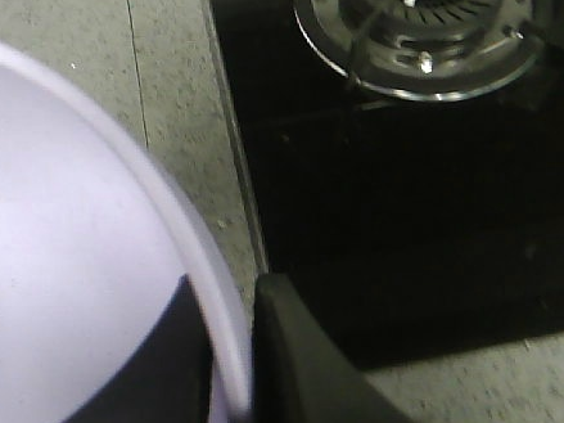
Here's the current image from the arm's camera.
Depth estimate for pixel [285, 215], please.
Options: 392mm | 1503mm | 2943mm | 767mm
Answer:
392mm
Which of the two, pixel [401, 57] or pixel [12, 124], is further from the camera?
Options: pixel [401, 57] | pixel [12, 124]
Answer:
pixel [401, 57]
What's the z-distance of pixel [344, 293] from the camera?
Options: 373mm | 68mm | 211mm | 120mm
Answer:
373mm
Not the pixel distance, the real one: how far is pixel [273, 95] from pixel [344, 293]?
Options: 144mm | 383mm | 235mm
Answer:
144mm
